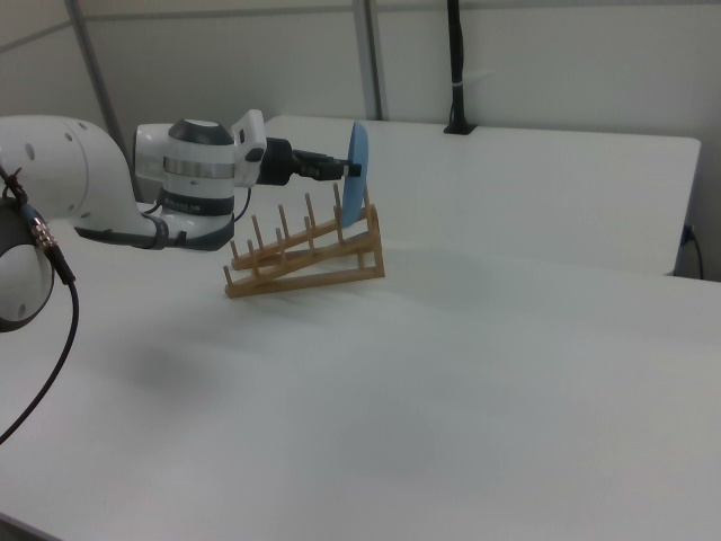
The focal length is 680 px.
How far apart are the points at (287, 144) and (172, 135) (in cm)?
20.6
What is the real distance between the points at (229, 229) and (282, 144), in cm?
18.0
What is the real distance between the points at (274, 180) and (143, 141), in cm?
20.8
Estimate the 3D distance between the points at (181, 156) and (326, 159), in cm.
26.9
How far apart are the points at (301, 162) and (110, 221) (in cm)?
37.3
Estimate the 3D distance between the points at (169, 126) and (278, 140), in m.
0.170
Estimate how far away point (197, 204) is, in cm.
92.9
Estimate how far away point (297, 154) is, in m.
1.119
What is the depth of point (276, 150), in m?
1.063
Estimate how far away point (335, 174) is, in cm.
110.7
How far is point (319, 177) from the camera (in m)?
1.069
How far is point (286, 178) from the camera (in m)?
1.082
